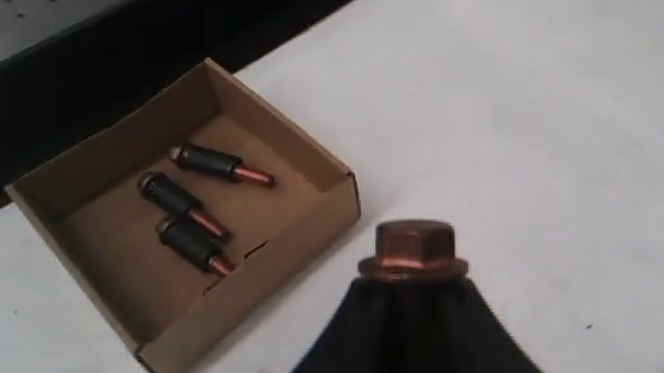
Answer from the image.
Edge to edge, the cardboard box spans 5.2 inches.
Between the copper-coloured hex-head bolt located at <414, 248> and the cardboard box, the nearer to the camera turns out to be the copper-coloured hex-head bolt.
